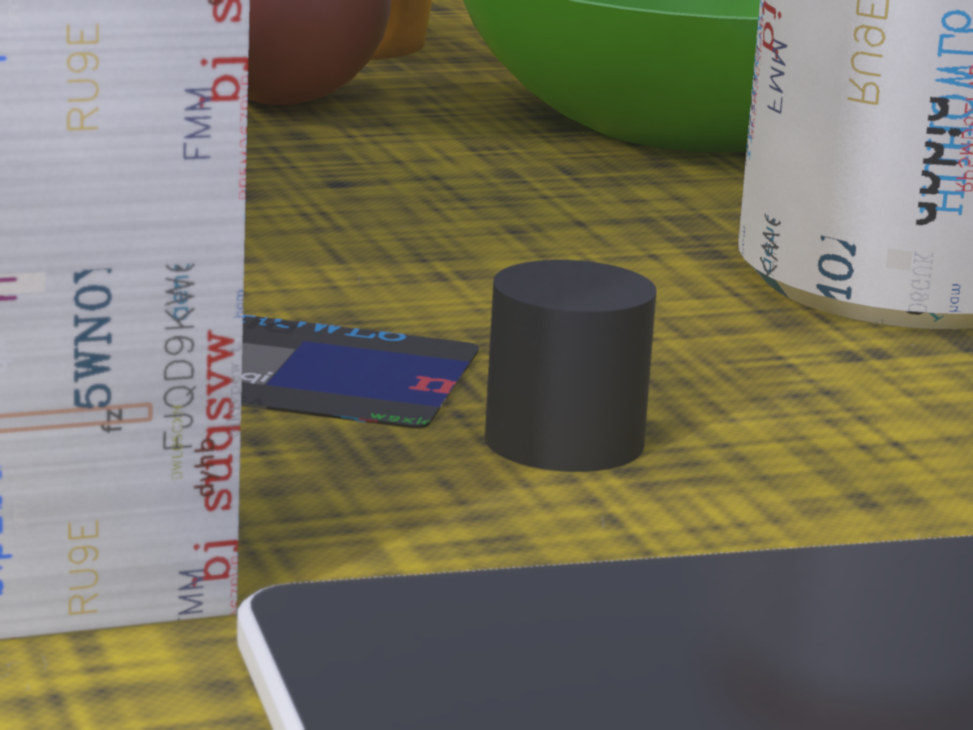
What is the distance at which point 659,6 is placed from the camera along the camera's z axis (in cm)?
83.5

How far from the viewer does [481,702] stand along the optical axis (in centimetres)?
40.7

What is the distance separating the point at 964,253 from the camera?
603 mm

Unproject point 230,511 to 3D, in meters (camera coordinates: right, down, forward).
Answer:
(-0.044, 0.025, 0.442)

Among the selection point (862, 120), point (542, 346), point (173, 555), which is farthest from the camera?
point (862, 120)

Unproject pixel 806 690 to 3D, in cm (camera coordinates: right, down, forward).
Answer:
(5.1, 5.2, 41.6)

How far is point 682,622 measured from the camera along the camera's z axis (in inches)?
17.23

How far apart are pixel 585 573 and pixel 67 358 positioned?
0.099 m

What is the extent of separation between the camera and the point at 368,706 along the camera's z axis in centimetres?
40.3

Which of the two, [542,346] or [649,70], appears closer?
[542,346]

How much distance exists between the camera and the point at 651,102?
0.723 metres

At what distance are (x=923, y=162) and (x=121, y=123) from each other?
0.243m

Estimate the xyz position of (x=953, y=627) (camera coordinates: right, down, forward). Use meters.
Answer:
(0.080, 0.045, 0.441)

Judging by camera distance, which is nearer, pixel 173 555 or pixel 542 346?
pixel 173 555

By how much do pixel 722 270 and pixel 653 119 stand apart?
94 millimetres

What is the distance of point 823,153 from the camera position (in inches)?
23.84

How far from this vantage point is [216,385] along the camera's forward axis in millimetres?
433

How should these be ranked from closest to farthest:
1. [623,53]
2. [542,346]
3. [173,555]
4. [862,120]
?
[173,555] < [542,346] < [862,120] < [623,53]

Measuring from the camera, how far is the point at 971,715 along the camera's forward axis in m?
0.411

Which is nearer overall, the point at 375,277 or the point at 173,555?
the point at 173,555

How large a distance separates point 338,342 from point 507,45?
185mm

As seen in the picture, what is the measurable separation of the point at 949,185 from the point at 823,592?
0.173m

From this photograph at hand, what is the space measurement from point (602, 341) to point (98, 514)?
121 mm
